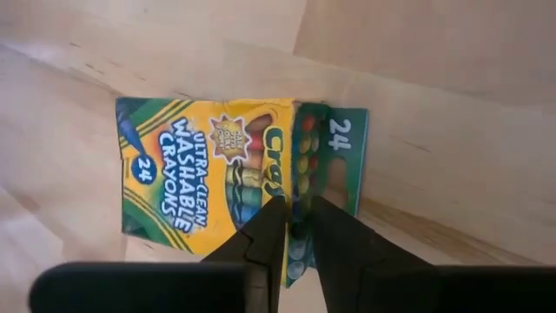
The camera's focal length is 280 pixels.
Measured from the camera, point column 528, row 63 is 8.6 cm away.
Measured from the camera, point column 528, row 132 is 8.8 cm away.
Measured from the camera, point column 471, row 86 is 9.4 cm away.
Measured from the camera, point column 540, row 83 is 8.5 cm away.
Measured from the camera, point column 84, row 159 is 21.0 cm away.
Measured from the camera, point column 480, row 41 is 9.1 cm away.
